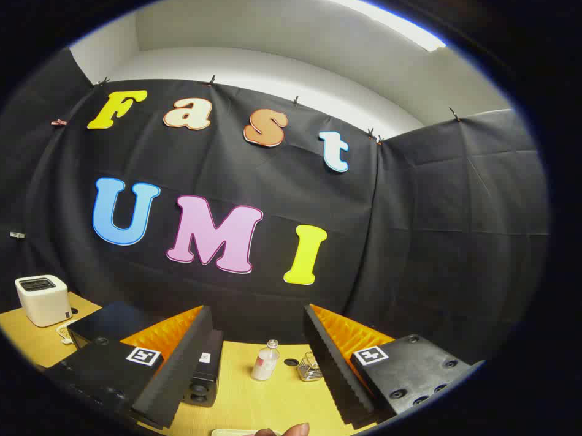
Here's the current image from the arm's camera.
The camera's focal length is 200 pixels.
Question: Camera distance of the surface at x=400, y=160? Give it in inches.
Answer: I'd estimate 39.3 inches.

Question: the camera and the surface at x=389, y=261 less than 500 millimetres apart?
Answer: nope

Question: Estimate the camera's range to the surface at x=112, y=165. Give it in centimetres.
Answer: Maybe 59.9 centimetres.

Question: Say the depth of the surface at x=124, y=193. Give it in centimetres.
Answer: Its depth is about 62.1 centimetres.

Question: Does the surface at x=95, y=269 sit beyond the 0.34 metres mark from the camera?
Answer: yep

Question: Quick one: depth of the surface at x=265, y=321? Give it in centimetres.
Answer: Roughly 78.8 centimetres from the viewpoint.

